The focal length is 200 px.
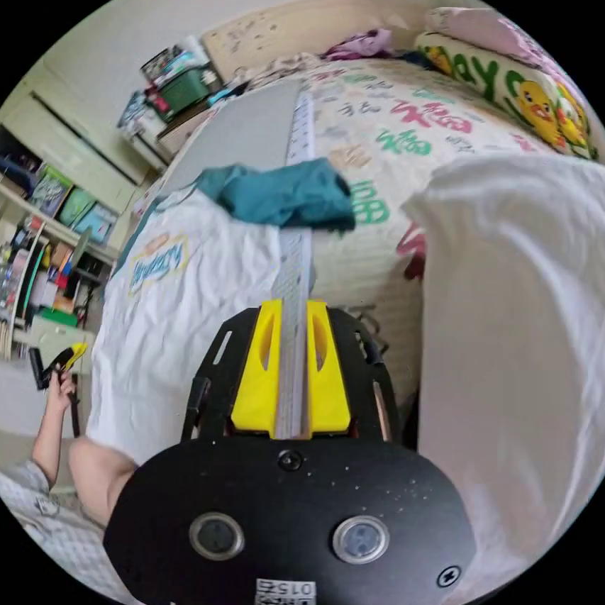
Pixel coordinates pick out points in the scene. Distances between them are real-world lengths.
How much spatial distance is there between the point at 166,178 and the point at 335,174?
78.0cm

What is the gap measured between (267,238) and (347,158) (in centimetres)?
25.9

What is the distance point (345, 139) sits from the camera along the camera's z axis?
1.285 feet

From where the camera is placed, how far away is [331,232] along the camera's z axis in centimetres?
31.4

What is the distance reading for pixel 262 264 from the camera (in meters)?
0.306

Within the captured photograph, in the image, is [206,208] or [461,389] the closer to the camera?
[461,389]

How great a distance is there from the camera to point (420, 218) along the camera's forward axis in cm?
14.1

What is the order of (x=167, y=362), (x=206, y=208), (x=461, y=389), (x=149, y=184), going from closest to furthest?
(x=461, y=389) < (x=167, y=362) < (x=206, y=208) < (x=149, y=184)

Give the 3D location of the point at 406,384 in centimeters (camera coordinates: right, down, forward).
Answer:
(13.1, 10.1, 21.9)

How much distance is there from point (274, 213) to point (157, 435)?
0.467m

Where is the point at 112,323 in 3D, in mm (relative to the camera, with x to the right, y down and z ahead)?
(-543, 56, 410)

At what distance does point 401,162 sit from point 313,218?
0.235 metres

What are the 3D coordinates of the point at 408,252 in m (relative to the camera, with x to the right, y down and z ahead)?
(0.156, -0.074, 0.268)

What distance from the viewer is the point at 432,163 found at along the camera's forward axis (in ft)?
0.980

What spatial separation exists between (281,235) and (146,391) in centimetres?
40.1

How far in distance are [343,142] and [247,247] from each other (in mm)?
354

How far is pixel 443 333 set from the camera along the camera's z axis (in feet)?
0.399

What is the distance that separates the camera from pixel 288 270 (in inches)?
11.77

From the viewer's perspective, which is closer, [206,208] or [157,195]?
[206,208]

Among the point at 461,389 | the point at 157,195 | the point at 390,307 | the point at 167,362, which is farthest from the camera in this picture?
the point at 157,195

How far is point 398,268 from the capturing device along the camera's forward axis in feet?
0.873

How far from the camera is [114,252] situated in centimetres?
164.7

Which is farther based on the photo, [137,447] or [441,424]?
[137,447]
